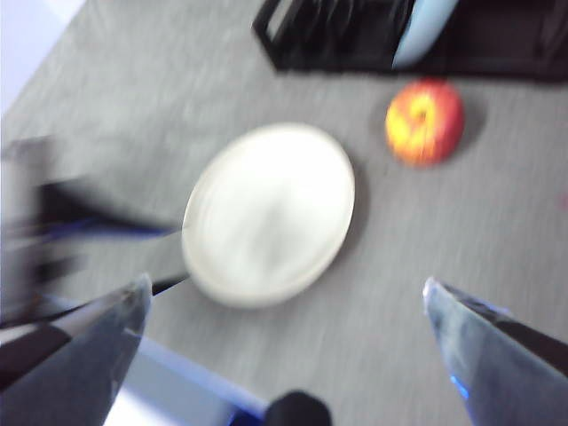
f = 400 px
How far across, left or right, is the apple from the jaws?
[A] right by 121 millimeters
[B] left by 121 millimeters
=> [A] right by 121 millimeters
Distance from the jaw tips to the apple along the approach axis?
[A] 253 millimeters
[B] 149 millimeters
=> [A] 253 millimeters
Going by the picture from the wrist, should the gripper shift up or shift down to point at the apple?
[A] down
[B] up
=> [B] up
